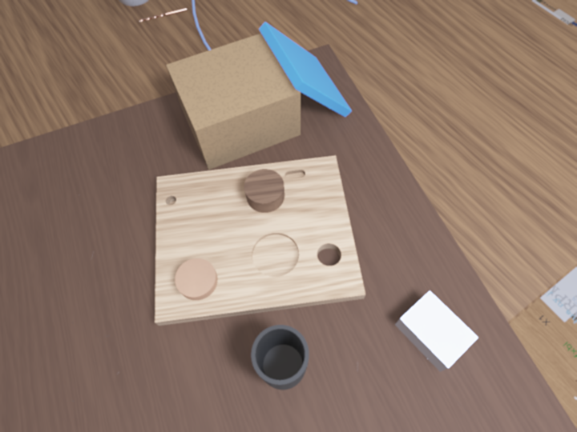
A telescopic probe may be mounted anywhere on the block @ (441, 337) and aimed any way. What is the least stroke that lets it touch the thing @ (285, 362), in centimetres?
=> 7 centimeters.
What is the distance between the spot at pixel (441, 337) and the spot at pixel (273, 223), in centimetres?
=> 15 centimeters.
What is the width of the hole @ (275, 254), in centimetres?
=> 4 centimeters.
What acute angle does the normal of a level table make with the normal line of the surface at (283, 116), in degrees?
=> 90 degrees.
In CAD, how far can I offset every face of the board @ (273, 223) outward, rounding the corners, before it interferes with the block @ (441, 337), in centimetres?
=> 3 centimeters.
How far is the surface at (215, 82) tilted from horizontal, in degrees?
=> 0 degrees.
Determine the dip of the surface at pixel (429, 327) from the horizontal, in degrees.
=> 0 degrees.
